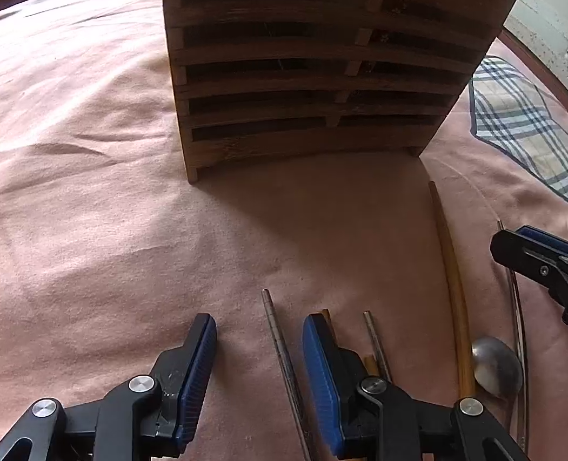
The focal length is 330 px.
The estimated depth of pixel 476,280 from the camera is 150 mm.
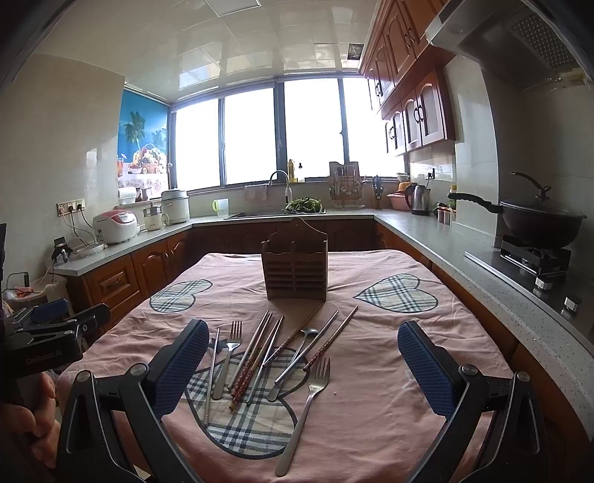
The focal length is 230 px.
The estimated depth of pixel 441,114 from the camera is 818 mm.
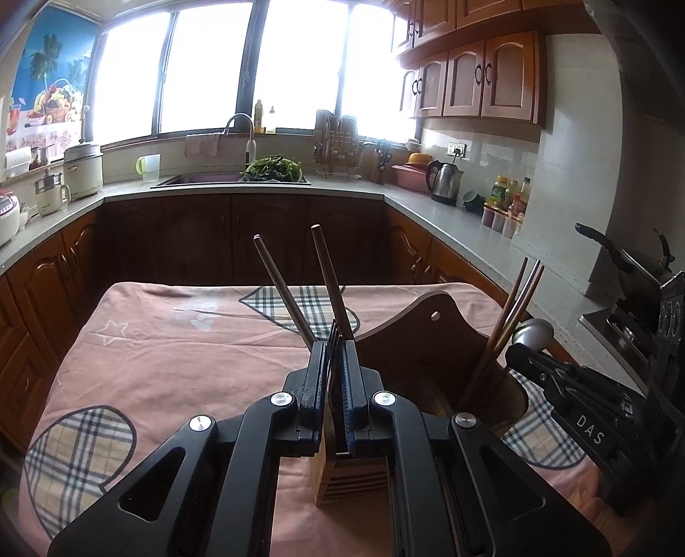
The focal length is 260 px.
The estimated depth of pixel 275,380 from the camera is 291 mm.
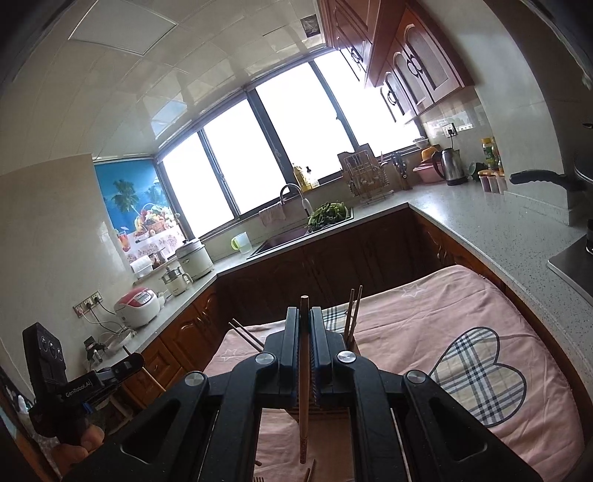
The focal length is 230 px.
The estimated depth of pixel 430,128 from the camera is 1437 mm.
